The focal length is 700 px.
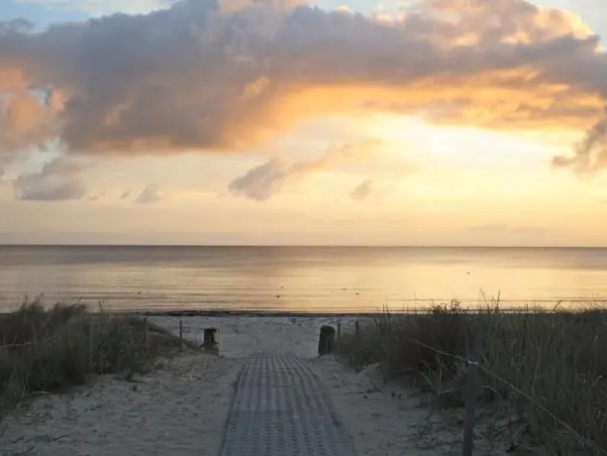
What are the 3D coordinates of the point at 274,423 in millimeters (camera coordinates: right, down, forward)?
(-338, 2296, 8188)

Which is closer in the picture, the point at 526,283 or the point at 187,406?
the point at 187,406

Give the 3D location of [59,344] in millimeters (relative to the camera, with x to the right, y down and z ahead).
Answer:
(-4132, 1976, 11668)

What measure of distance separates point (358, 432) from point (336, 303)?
46266mm

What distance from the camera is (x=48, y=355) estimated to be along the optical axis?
36.5 ft

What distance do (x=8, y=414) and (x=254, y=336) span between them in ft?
80.8

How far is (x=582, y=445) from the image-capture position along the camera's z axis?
588cm

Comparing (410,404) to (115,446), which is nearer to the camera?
(115,446)

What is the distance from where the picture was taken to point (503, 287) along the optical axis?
6659 centimetres

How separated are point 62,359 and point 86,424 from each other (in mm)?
2915

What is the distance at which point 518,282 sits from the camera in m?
76.0

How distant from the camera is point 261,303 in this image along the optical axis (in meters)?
53.5

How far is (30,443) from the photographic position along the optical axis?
739 cm

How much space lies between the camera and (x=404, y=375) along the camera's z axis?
11340 mm

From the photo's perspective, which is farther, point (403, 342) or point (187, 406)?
point (403, 342)

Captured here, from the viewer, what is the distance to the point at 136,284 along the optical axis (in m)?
67.5

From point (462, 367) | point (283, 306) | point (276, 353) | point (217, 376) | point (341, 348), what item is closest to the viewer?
point (462, 367)

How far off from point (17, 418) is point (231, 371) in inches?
270

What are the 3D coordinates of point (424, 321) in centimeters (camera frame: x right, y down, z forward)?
(200, 156, 1172)

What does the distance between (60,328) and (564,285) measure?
64.5m

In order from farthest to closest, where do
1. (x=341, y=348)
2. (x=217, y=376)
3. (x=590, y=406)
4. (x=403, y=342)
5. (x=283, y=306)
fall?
(x=283, y=306) > (x=341, y=348) > (x=217, y=376) > (x=403, y=342) > (x=590, y=406)

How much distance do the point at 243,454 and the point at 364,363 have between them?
8.17 meters

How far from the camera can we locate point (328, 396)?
420 inches
